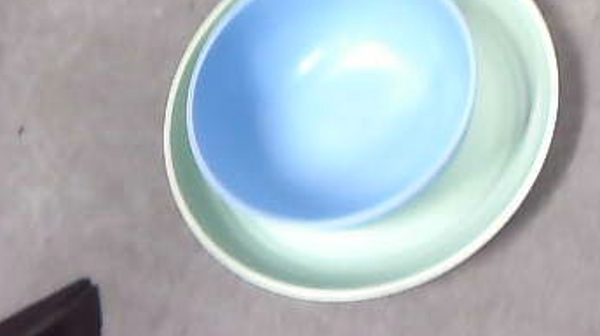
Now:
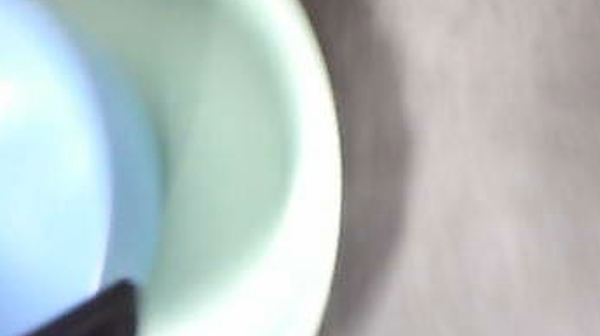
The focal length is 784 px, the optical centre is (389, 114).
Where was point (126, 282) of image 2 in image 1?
on the gripper
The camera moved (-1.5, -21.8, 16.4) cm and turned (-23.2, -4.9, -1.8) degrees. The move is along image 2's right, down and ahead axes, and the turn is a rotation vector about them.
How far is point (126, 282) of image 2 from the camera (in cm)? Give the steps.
In image 1: it moves with the camera, so can't triangulate
Depth ~ 12.1 cm
